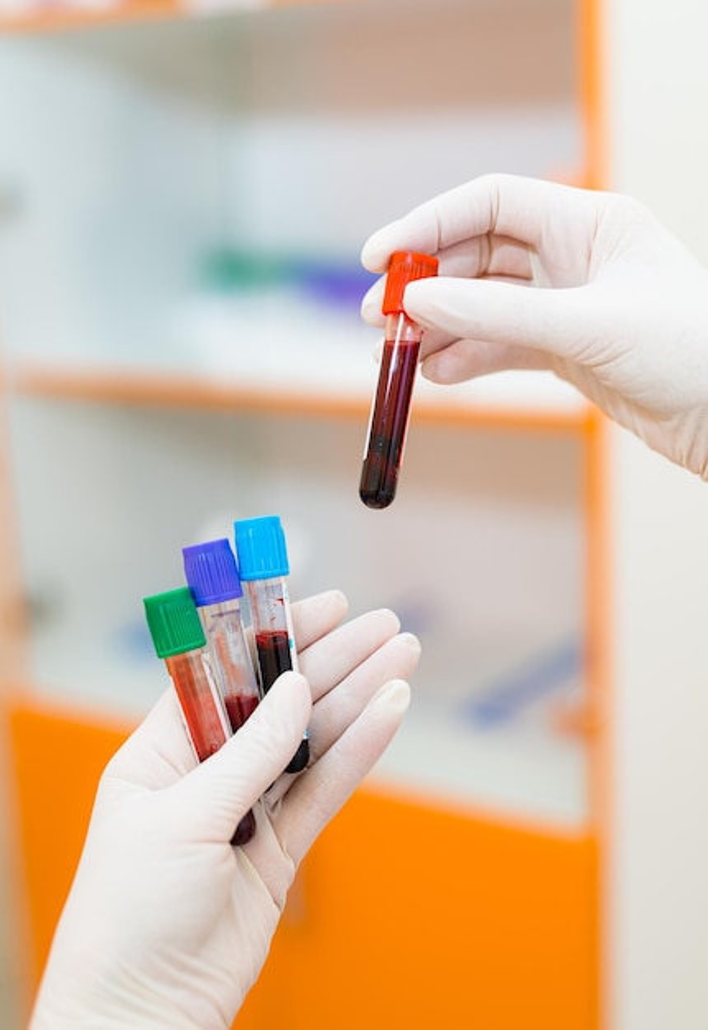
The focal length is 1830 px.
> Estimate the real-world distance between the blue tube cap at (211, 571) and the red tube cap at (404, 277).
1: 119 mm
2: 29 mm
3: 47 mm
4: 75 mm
1
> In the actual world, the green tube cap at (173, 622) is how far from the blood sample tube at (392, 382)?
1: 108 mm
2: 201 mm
1
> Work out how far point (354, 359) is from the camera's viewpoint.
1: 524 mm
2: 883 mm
2
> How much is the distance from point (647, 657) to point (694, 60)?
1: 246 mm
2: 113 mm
1
